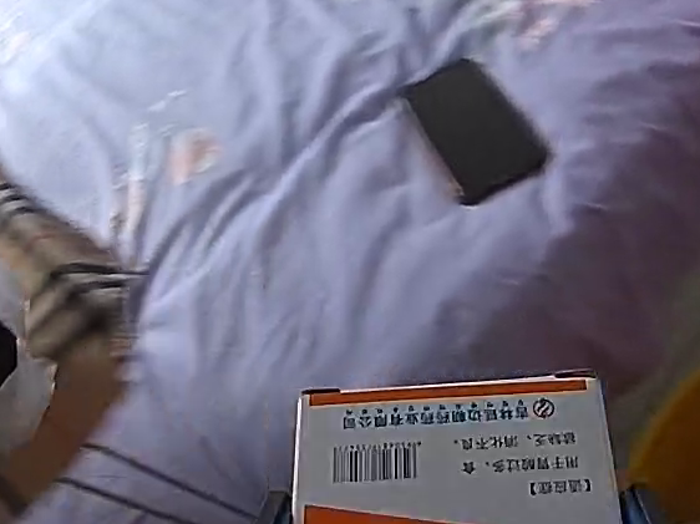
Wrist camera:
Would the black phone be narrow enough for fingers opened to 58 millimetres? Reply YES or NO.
NO
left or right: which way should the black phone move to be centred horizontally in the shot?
left
